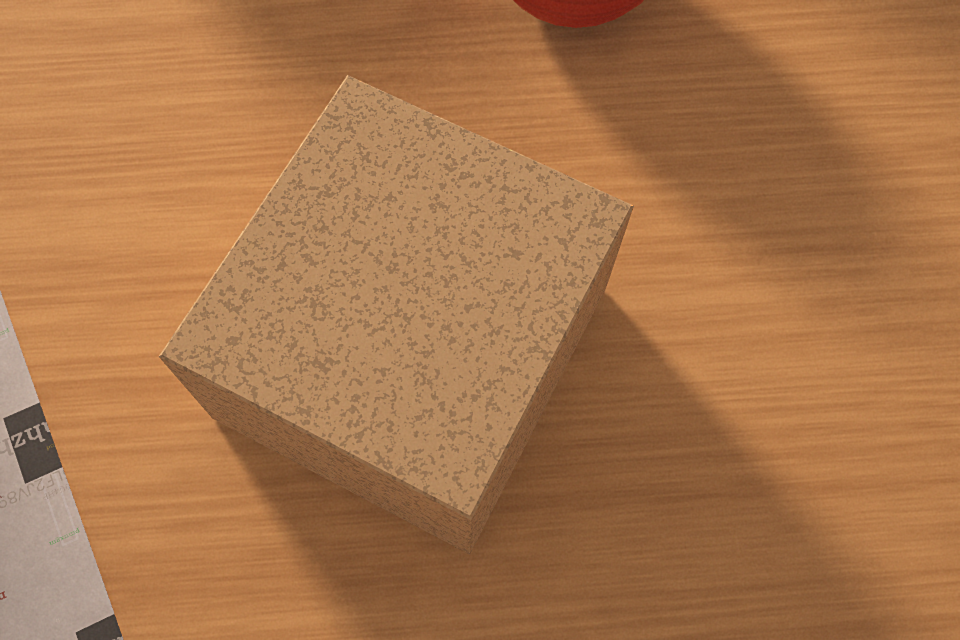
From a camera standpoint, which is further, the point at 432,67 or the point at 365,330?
the point at 432,67

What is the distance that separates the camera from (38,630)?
0.324m

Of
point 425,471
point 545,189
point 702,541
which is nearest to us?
point 425,471

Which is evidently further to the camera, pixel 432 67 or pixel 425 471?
pixel 432 67

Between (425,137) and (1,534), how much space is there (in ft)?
0.630

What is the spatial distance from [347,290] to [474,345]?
4.1cm

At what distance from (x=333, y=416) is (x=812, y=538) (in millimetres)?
169

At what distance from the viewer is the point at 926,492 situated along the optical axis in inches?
13.57

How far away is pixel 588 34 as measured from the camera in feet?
1.345

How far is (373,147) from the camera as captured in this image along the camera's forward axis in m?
0.312

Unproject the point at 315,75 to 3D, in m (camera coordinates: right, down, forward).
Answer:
(-0.065, -0.097, 0.401)

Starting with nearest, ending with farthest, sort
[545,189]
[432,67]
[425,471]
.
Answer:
[425,471]
[545,189]
[432,67]

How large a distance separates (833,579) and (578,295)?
13.4cm

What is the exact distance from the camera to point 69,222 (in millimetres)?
376

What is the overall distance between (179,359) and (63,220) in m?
0.124

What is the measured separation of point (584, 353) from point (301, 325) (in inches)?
4.47

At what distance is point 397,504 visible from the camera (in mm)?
314

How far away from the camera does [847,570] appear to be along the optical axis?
335mm

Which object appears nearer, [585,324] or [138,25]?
[585,324]

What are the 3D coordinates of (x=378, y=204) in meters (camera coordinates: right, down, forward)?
(-0.031, -0.035, 0.305)

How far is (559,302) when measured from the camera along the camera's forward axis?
0.295m

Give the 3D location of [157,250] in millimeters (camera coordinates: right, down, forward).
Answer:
(-119, -26, 373)

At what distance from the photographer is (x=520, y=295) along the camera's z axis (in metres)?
0.295
